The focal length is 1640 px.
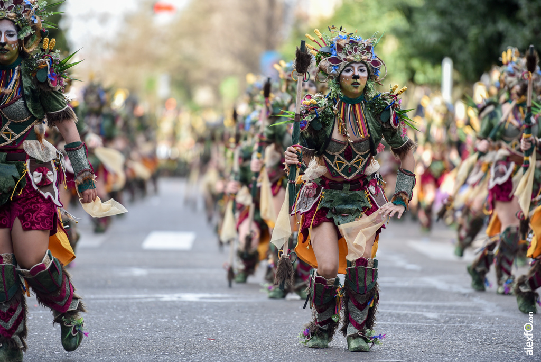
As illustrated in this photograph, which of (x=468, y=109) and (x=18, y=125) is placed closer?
(x=18, y=125)

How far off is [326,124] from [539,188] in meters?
5.30

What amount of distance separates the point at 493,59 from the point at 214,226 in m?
10.2

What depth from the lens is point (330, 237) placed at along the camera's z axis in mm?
11398

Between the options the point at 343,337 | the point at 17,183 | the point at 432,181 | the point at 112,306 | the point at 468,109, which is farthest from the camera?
the point at 432,181

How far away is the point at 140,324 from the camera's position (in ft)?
43.4

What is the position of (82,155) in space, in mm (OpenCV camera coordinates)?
(-1246, -170, 10820)

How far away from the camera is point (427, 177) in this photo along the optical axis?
33125 millimetres

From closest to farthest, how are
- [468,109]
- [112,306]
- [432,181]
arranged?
1. [112,306]
2. [468,109]
3. [432,181]

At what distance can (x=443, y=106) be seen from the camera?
33.3 metres

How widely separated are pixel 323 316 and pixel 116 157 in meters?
15.8

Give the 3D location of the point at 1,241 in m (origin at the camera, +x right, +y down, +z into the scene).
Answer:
(-1.70, 0.38, 10.32)

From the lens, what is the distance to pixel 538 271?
14031 millimetres

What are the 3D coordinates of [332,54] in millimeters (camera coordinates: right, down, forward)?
(438, -900, 11633)

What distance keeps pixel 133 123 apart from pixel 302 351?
119 ft

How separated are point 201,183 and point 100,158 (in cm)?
2088

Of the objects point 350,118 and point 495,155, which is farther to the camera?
point 495,155

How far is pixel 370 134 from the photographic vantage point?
11469mm

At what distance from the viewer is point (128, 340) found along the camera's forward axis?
12.0 m

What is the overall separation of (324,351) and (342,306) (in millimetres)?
460

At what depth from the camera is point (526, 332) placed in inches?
494

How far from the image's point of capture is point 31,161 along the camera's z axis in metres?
10.6
